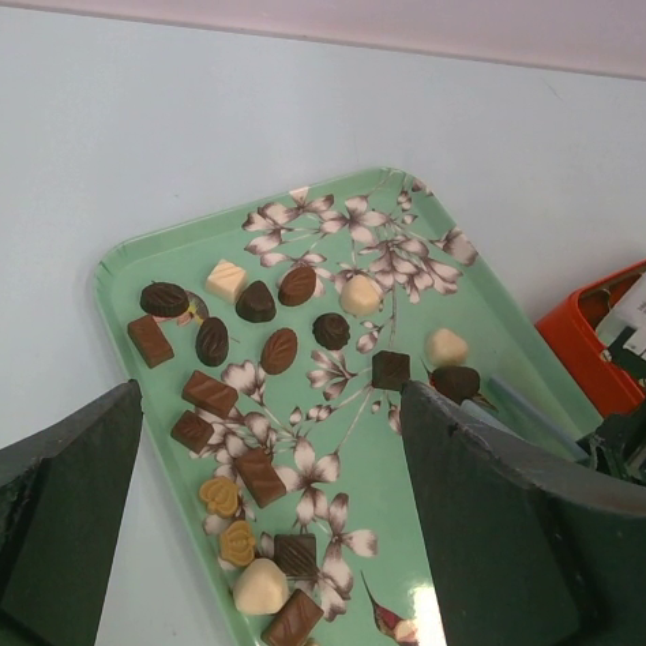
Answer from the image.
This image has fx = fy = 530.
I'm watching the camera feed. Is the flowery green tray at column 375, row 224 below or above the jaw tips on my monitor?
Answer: above
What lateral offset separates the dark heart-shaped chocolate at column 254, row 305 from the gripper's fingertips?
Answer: left: 14 mm
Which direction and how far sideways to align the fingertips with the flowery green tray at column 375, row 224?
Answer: right: 91 mm
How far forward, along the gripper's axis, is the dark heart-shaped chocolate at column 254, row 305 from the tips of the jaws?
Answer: 188 mm
